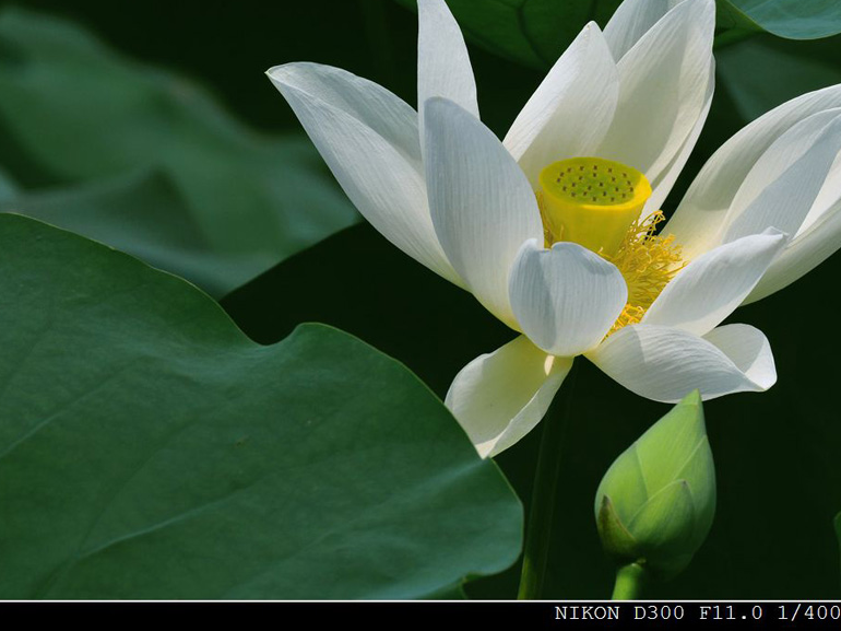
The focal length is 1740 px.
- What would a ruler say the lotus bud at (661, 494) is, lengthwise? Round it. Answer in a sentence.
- My estimate is 0.05 m.
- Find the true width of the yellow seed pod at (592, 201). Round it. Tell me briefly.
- About 0.03 m across.
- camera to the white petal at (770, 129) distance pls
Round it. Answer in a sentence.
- The depth is 0.56 m.
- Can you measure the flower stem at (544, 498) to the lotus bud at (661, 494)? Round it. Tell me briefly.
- About 0.06 m.
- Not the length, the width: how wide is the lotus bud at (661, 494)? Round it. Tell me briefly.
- About 0.03 m, judging by the image.
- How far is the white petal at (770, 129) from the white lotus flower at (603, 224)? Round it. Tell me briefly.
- Approximately 0.06 m.
